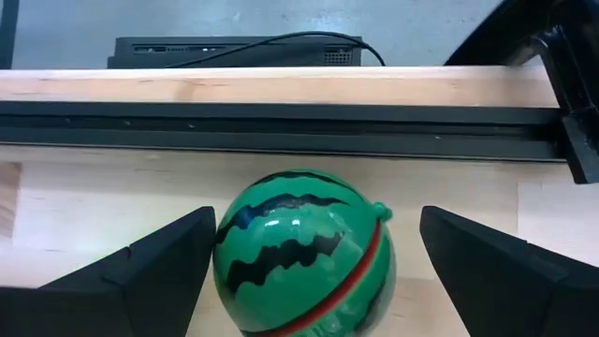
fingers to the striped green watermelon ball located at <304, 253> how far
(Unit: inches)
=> 1.0
